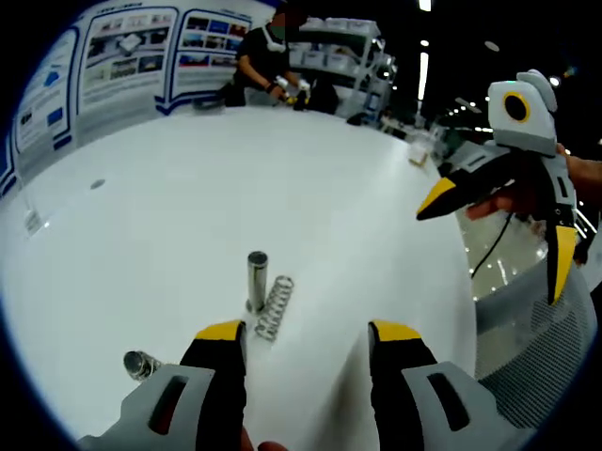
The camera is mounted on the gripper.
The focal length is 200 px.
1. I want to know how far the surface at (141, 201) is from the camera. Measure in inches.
7.9 inches
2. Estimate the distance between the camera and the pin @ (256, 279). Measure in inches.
4.4 inches
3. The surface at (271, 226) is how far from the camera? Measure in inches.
8.6 inches
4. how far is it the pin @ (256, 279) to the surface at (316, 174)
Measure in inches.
11.1 inches
